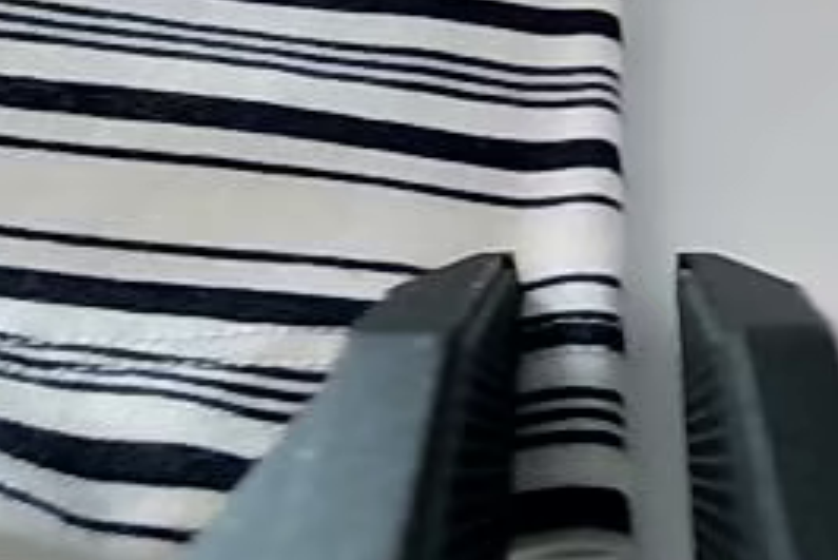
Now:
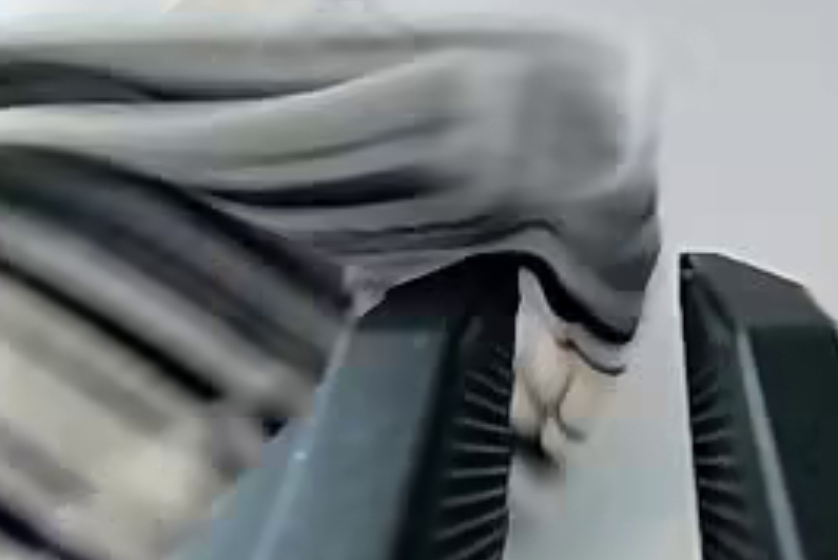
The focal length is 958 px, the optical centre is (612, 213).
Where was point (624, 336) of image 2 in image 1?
on the gripper
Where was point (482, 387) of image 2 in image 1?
on the gripper
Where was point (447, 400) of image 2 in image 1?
on the gripper
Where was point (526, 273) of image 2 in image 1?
on the gripper
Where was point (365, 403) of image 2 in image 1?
on the gripper
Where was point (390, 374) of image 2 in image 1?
on the gripper
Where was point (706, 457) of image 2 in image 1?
on the gripper
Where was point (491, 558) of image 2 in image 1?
on the gripper
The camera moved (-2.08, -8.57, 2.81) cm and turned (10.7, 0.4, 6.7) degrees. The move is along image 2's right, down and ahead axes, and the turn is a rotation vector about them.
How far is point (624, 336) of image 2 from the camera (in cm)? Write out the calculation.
Same point in image 1: it moves with the camera, so can't triangulate
Estimated depth: about 10.1 cm
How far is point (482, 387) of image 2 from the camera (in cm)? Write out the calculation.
Same point in image 1: it moves with the camera, so can't triangulate
Estimated depth: about 7.3 cm
